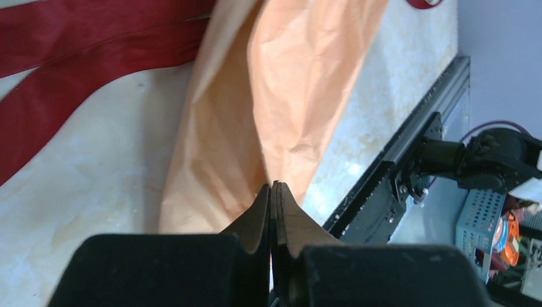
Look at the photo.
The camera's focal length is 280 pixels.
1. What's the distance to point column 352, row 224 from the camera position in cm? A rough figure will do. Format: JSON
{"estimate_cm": 37}
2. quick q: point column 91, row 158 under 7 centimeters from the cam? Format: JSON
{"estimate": false}
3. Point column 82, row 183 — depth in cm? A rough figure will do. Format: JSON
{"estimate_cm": 15}
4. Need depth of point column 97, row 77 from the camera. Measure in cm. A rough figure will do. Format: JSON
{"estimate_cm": 15}
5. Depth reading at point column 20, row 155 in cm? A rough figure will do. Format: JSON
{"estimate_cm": 13}
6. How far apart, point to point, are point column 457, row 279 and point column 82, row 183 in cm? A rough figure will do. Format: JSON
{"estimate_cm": 18}
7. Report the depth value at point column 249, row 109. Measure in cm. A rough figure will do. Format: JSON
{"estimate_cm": 17}
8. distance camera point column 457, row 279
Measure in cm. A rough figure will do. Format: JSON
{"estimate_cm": 3}
